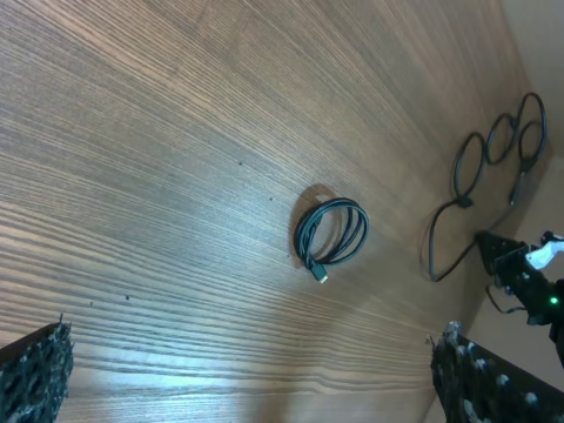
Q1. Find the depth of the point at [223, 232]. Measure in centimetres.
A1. 37 cm

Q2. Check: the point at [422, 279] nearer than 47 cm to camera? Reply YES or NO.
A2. NO

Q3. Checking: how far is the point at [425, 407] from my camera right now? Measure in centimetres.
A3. 94 cm

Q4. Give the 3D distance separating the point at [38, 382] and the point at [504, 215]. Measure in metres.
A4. 0.97 m

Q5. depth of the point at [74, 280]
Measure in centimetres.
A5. 29 cm

